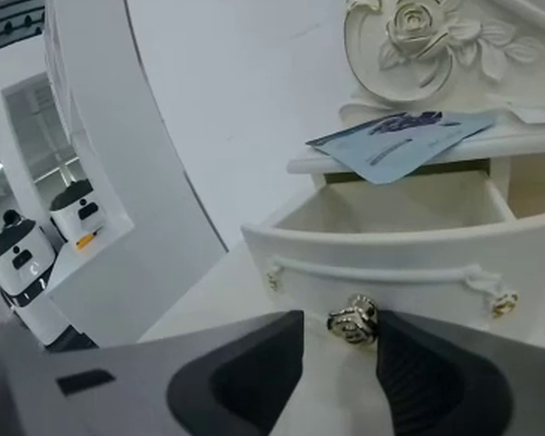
Input: What's the z-distance of the surface at (228, 125) from the camera, in inches? Just the number.
Output: 21
Input: Please tell me whether the surface at (195, 206) or the blue-and-white packet at pixel (399, 141) is farther from the camera.
Output: surface at (195, 206)
Input: Does the surface at (163, 78) appear closer to the camera than the surface at (349, 29) in this picture? (Y/N)
Output: N.
Input: What depth does the camera see the surface at (277, 111) at, in inches? Just the number.
Output: 17
Input: Find the depth of the surface at (499, 282). In inches, please. Just the number.
Output: 3
Input: What is the distance between the camera and the surface at (186, 231), in inches? Just the number.
Output: 34
